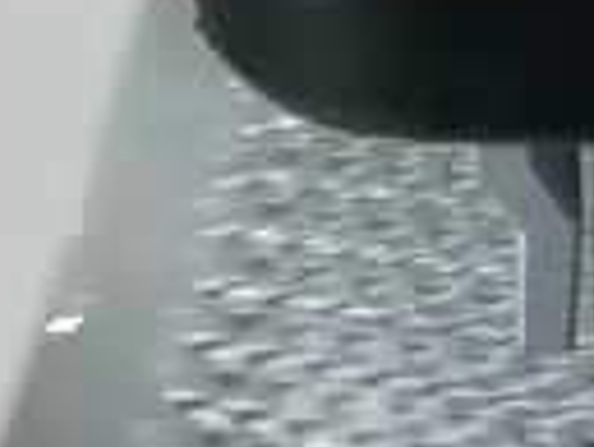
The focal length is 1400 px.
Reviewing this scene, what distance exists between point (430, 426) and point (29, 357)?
139 mm

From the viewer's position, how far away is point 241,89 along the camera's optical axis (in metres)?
0.494

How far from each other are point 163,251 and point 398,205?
8.1cm

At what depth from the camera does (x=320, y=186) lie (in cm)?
46.7

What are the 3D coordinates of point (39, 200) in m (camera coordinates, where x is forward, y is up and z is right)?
(0.502, 0.008, -0.088)

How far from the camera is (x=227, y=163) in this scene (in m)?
0.481

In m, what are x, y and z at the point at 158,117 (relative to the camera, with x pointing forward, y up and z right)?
(0.497, 0.037, -0.047)

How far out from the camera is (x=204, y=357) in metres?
0.455

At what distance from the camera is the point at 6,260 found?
19.55 inches

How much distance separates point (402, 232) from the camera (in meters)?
0.451

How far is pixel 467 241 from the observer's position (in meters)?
0.442

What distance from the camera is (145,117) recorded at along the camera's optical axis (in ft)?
1.636

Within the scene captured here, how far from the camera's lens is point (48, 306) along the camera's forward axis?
18.94 inches

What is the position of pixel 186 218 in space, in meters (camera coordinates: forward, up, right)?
(0.477, 0.001, -0.036)

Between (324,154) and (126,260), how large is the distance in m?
0.075
